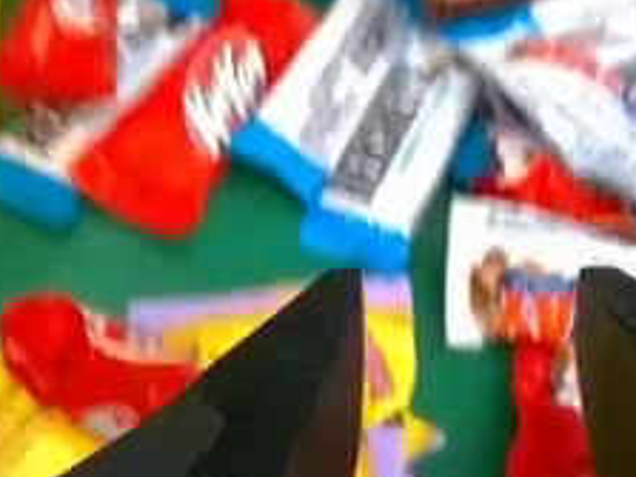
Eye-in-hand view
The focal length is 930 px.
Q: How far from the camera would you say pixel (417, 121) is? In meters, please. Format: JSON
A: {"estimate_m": 0.281}
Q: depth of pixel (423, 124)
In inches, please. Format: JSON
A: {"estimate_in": 11.0}
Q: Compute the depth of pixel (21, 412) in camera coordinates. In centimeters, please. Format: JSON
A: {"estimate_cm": 23.4}
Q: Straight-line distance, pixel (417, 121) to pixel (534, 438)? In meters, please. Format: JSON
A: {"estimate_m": 0.099}
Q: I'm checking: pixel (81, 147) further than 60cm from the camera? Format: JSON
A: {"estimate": false}
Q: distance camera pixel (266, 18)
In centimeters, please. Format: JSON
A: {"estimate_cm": 29.1}
